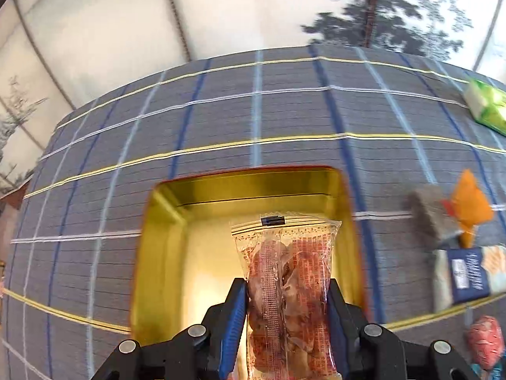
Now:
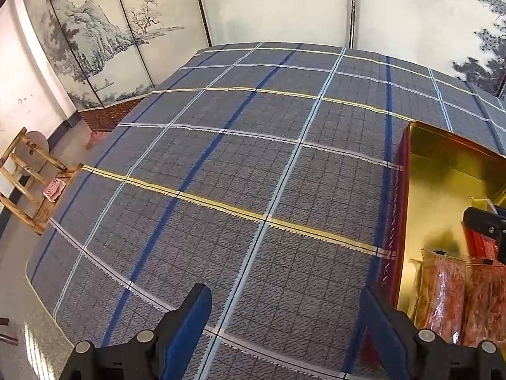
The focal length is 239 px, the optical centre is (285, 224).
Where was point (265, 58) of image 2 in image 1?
[93, 123]
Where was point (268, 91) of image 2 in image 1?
[85, 176]
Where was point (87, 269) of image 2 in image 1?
[31, 373]
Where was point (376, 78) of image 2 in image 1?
[182, 102]
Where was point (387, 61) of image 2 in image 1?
[206, 66]
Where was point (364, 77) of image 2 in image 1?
[168, 109]
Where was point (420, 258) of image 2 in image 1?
hidden
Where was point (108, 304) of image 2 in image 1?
out of view
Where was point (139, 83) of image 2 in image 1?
[37, 157]
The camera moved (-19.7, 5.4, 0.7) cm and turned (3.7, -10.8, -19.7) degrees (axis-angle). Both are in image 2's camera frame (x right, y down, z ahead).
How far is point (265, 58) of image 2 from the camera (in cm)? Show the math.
Same point in image 1: (93, 123)
Lens distortion: too large to triangulate
Depth ≈ 41.9 cm
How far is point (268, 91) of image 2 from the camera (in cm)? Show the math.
Same point in image 1: (85, 176)
Lens distortion: too large to triangulate
Depth ≈ 33.6 cm
